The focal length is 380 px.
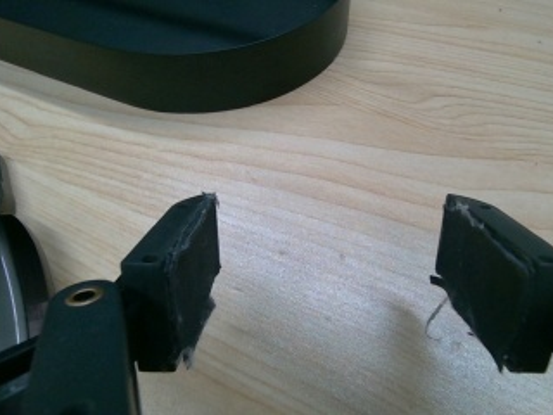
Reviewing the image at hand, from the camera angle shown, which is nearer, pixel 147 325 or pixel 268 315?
pixel 147 325

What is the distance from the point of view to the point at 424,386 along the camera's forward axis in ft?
0.334

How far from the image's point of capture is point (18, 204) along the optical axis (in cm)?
14.8

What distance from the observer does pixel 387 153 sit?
0.500ft

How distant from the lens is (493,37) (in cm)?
19.7

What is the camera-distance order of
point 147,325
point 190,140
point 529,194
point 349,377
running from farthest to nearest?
point 190,140, point 529,194, point 349,377, point 147,325

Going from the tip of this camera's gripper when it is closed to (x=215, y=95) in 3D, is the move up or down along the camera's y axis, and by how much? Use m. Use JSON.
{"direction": "up", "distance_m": 0.054}

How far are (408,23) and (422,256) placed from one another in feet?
0.488

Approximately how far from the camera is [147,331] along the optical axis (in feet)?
0.225

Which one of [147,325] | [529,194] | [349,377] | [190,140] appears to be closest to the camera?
[147,325]

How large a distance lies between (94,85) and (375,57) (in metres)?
0.137

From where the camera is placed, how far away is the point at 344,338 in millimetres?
111

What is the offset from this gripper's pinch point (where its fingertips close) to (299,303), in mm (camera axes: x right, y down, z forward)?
(-8, 24, 7)

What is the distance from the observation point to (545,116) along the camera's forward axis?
0.161 m

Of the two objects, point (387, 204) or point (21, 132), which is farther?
point (21, 132)

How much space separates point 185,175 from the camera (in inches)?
5.97

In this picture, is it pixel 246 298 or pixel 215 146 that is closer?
pixel 246 298

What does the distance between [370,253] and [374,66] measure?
0.349 feet

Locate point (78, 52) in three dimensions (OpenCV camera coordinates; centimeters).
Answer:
(-8.3, -6.5, 16.2)

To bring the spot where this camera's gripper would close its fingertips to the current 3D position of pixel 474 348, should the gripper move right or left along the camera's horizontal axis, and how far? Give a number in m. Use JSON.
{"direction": "right", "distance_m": 0.043}

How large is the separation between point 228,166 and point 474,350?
0.107 metres

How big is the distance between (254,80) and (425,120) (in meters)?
0.077

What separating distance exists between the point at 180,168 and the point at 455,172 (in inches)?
4.32

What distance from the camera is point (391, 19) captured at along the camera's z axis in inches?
8.28

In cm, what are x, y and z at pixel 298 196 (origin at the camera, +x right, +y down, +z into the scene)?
(0.8, -0.4, 14.2)

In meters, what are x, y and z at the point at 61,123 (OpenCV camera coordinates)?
(-0.096, -0.038, 0.173)

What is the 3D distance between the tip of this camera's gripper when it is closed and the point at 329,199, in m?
0.031
